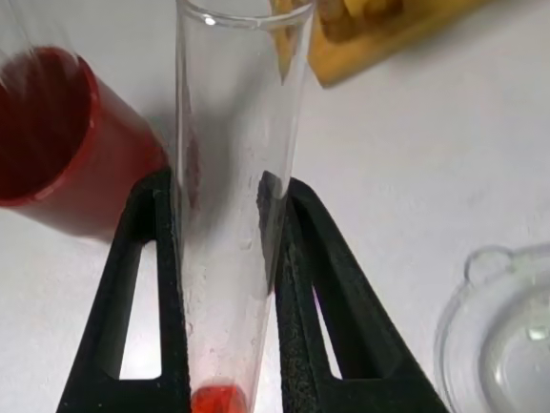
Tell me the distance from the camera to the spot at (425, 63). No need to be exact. Approx. 33 centimetres
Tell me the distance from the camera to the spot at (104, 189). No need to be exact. Approx. 29 centimetres
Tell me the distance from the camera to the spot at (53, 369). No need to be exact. Approx. 34 centimetres
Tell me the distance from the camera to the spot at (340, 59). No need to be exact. Approx. 33 centimetres
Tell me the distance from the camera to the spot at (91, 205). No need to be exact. Approx. 29 centimetres
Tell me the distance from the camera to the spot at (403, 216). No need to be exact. Approx. 31 centimetres
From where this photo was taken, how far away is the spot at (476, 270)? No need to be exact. Approx. 29 centimetres
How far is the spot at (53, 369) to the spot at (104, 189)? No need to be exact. Approx. 12 centimetres
